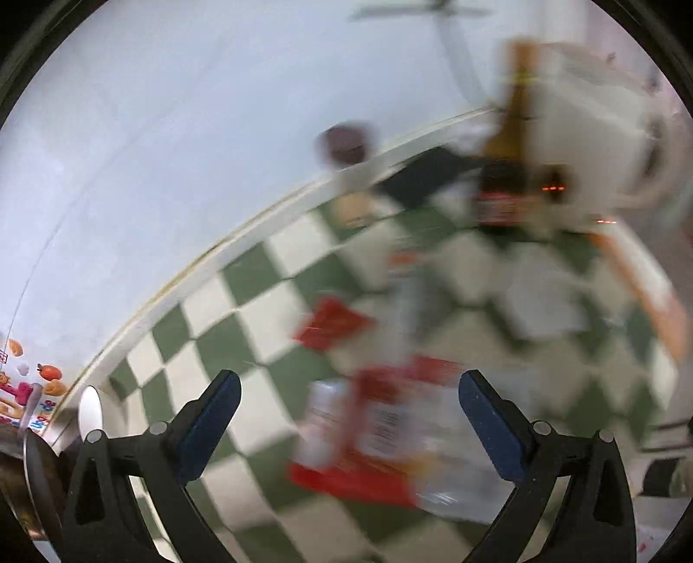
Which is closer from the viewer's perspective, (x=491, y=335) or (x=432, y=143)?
(x=491, y=335)

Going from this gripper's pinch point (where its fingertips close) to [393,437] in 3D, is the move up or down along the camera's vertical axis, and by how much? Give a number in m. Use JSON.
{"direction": "down", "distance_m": 0.106}

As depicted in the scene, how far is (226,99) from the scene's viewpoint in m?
0.238

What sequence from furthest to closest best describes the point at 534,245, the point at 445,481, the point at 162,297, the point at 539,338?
the point at 162,297
the point at 534,245
the point at 539,338
the point at 445,481

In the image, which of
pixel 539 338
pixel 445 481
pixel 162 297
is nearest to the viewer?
pixel 445 481

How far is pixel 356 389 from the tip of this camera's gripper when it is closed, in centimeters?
15.1

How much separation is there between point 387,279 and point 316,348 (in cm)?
12.1

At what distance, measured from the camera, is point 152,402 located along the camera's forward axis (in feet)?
1.009

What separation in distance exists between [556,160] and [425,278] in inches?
10.41

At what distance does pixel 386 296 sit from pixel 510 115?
0.270 meters

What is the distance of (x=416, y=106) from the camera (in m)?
0.388

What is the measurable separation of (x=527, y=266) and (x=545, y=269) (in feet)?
0.097

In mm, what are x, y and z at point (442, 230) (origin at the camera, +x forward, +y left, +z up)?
(346, -131, 90)

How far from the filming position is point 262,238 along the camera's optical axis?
40.2 centimetres

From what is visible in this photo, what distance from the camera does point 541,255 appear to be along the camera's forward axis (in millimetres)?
293

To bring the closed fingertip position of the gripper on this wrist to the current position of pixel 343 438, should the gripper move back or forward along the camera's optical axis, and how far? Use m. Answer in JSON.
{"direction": "forward", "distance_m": 0.113}

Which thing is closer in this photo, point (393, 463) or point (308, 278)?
point (393, 463)

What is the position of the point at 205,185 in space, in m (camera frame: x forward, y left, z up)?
(0.311, 0.200, 0.154)

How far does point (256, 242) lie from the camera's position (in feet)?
1.313

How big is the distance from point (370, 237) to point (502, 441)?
32.4 cm

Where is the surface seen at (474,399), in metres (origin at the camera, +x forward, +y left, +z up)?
(0.090, -0.050, -0.041)

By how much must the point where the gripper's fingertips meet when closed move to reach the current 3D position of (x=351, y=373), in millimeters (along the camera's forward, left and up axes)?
(149, -4, -50)

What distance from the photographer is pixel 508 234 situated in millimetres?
320

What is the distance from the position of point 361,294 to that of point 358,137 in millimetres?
199

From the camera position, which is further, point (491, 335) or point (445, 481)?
point (491, 335)

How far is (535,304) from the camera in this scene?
10.45 inches

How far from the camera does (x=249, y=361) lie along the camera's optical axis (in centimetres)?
30.9
